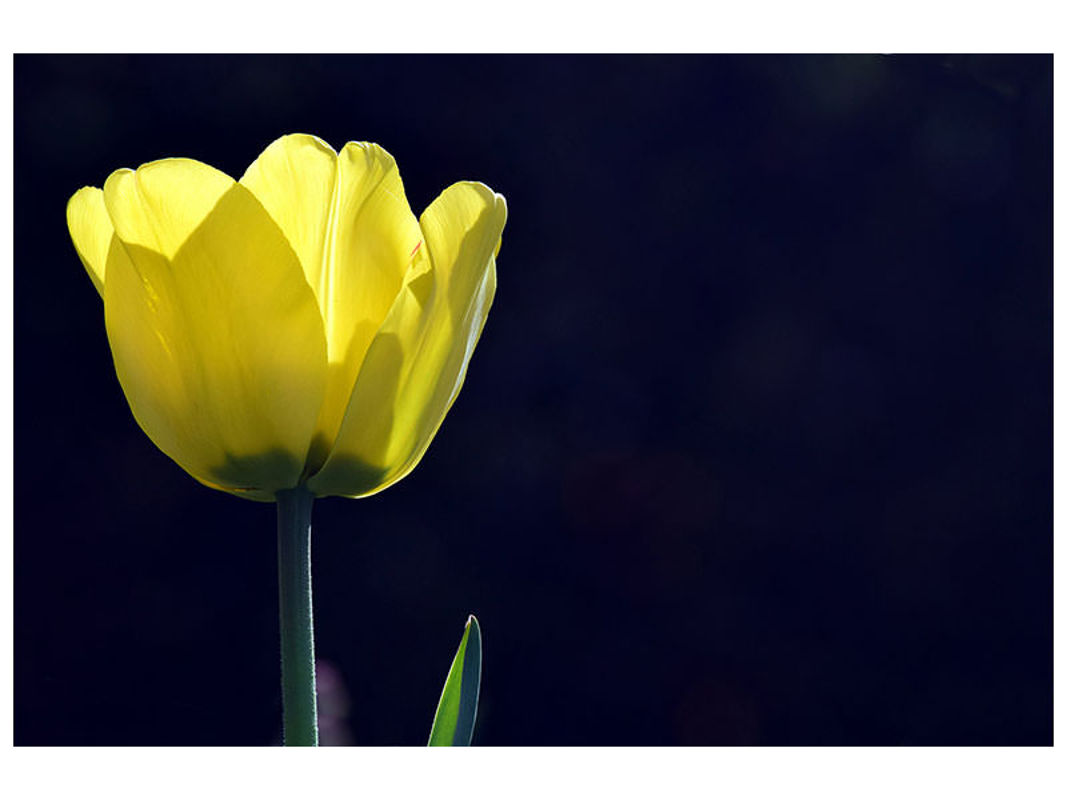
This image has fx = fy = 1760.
est. length of the tulip petal at (211, 328) ... 2 in
line length the slender stem at (296, 618) to the tulip petal at (211, 328) ... 2 in
depth to the flower bud shape at (291, 311) ... 11 in
